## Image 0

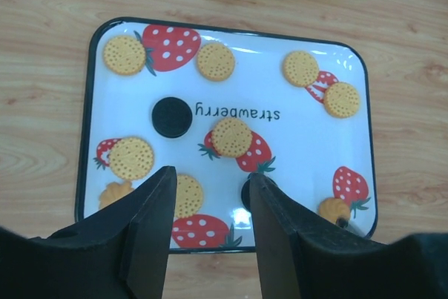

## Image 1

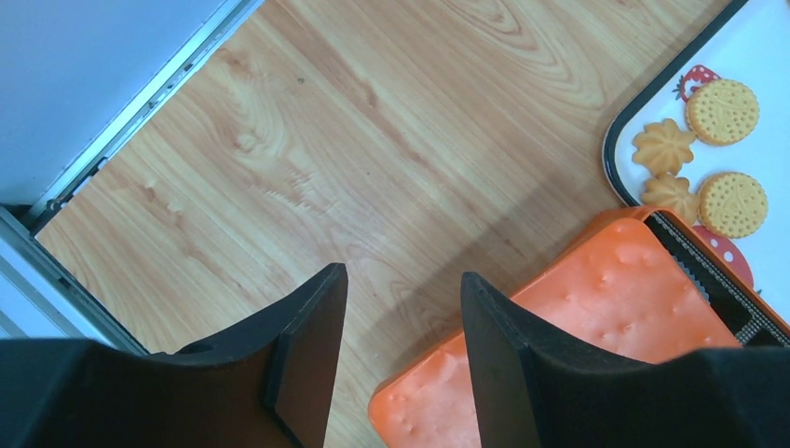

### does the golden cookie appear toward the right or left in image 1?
Right.

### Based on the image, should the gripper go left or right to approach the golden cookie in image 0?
Left.

